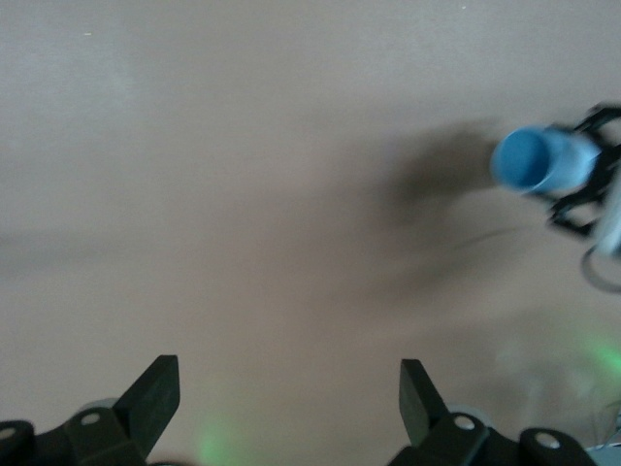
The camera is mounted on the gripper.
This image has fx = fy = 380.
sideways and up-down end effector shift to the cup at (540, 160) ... 27.0 cm right / 12.6 cm up.
